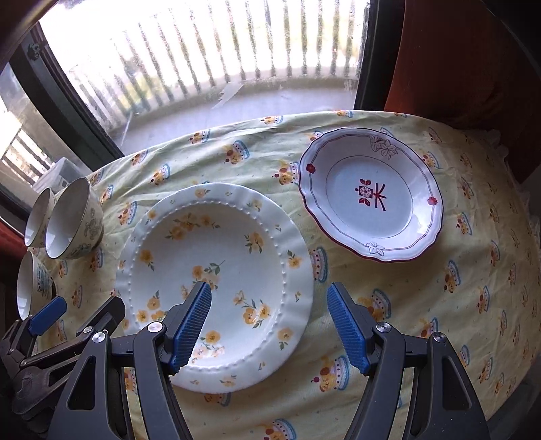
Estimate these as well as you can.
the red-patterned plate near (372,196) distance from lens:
8.7 inches
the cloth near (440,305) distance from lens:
6.6 inches
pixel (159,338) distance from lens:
2.8 inches
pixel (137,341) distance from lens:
2.5 inches
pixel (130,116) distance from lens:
60.4 inches
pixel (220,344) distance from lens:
6.7 inches
